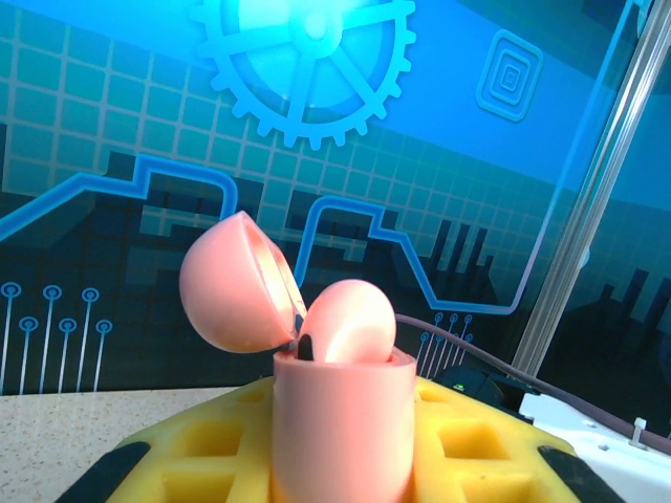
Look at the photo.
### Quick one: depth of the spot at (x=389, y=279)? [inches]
around 26 inches

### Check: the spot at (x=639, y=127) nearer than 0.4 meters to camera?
no

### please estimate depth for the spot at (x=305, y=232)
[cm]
around 56 centimeters

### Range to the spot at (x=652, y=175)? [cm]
around 70 centimeters

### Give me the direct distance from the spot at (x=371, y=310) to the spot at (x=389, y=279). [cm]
around 60 centimeters

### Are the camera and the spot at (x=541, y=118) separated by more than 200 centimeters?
no

